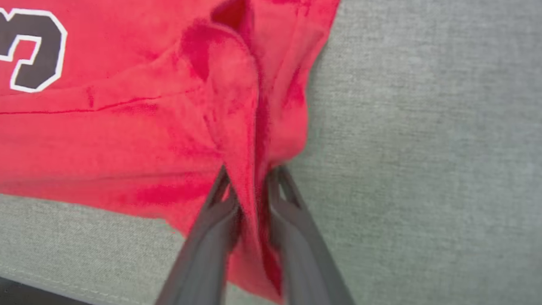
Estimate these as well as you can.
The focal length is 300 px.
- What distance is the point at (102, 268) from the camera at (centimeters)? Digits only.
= 14.5
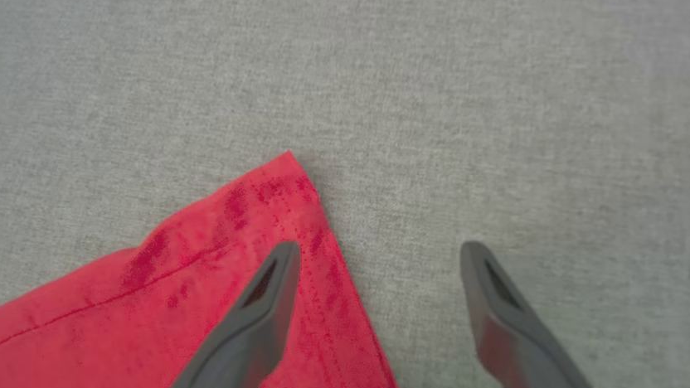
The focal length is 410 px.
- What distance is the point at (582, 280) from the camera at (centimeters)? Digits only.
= 12.1
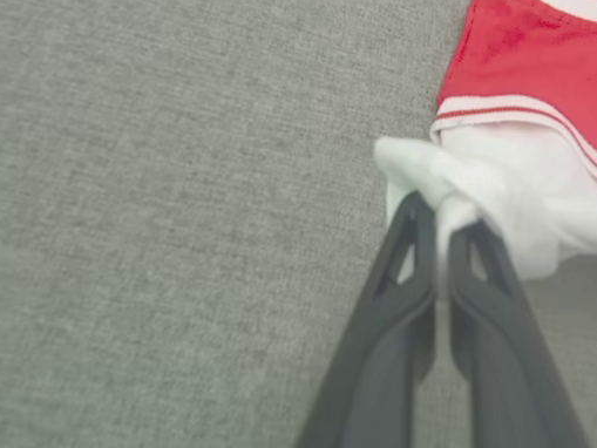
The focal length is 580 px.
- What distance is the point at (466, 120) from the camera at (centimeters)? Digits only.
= 17.9
